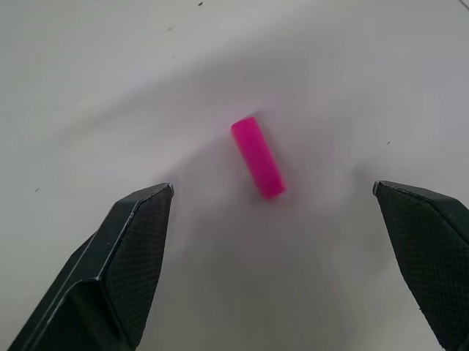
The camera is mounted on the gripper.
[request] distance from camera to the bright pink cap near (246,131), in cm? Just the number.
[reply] 11.0
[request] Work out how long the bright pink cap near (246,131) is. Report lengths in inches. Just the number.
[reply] 1.2
